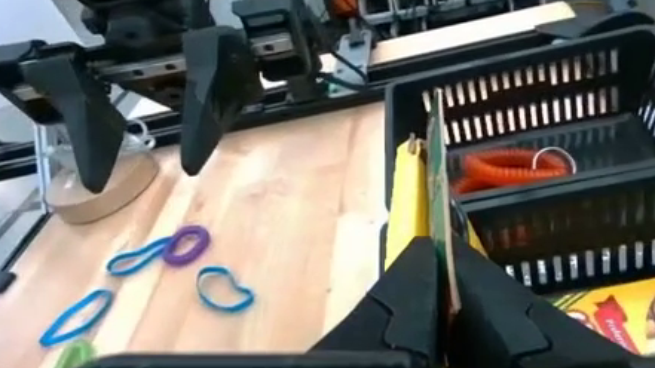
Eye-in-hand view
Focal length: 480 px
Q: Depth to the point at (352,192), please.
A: Approx. 52.9 cm.
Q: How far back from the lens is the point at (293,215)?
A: Approx. 53.2 cm.
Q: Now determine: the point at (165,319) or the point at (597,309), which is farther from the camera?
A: The point at (165,319).
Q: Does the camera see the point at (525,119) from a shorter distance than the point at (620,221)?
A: No.
